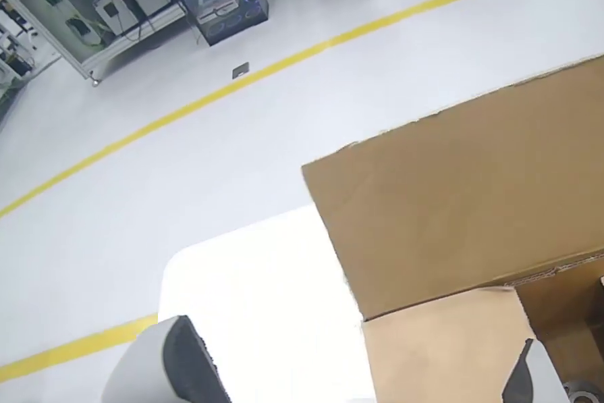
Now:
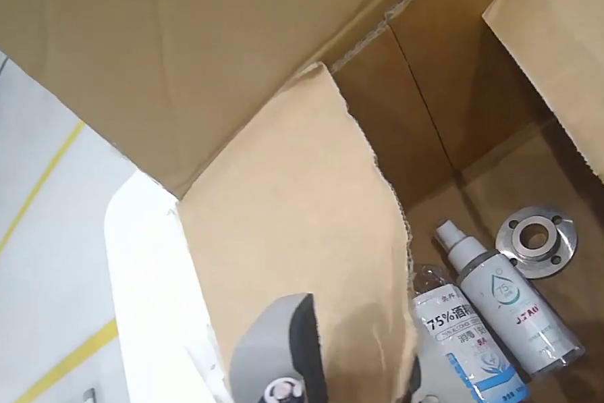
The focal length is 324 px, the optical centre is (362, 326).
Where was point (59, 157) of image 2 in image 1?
[79, 168]
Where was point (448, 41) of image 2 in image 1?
[575, 282]
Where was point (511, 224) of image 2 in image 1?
[566, 389]
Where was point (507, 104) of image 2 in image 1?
[580, 310]
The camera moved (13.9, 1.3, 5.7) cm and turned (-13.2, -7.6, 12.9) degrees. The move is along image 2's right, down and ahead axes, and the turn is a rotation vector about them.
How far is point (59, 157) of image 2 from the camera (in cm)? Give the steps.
In image 1: (79, 168)
Lens distortion: too large to triangulate
Depth: about 202.1 cm
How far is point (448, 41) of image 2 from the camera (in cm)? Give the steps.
In image 1: (575, 282)
Lens distortion: too large to triangulate
Depth: about 15.3 cm
